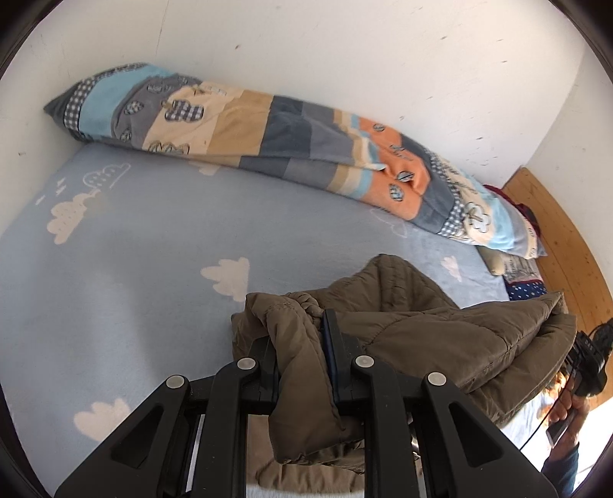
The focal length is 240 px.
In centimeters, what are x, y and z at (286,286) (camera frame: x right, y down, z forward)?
(-3.0, 5.0, 37.6)

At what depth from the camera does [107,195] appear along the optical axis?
347mm

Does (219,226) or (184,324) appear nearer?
(184,324)

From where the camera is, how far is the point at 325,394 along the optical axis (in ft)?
0.247

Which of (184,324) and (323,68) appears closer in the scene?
(184,324)

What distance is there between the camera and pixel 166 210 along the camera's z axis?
383mm

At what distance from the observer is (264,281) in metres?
0.367

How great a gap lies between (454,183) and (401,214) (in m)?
0.294

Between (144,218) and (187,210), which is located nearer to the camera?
(144,218)

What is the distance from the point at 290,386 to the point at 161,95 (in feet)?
1.951

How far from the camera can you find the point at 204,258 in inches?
13.92

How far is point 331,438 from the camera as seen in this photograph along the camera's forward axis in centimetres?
6.7

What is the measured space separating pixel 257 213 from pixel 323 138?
0.252m

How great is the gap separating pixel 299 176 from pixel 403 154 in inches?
12.48

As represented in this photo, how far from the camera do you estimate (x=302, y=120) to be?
532 mm

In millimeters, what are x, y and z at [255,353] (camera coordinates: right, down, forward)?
(-20, 40, 90)

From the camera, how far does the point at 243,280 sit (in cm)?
35.5
